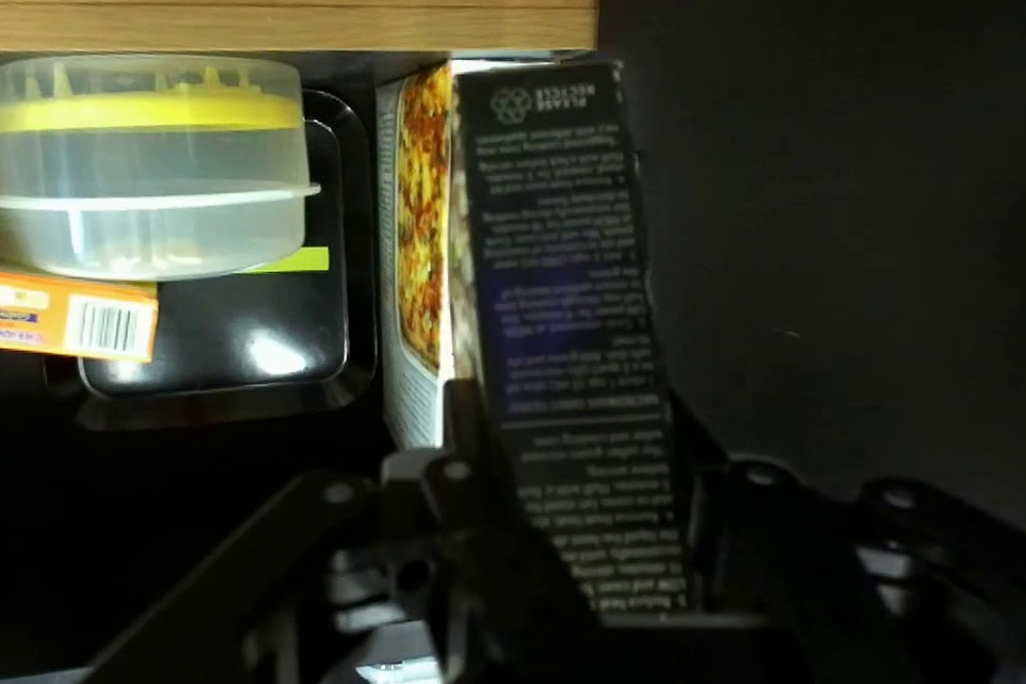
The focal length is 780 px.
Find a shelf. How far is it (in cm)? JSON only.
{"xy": [164, 12], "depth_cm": 34.3}
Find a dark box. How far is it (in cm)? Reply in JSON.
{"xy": [561, 272], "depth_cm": 14.3}
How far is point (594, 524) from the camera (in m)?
0.132
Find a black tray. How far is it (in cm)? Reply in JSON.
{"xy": [273, 324], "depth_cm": 64.4}
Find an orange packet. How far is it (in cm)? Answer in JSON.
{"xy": [48, 315], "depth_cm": 40.1}
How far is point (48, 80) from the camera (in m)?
0.359
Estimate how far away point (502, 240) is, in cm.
14.5
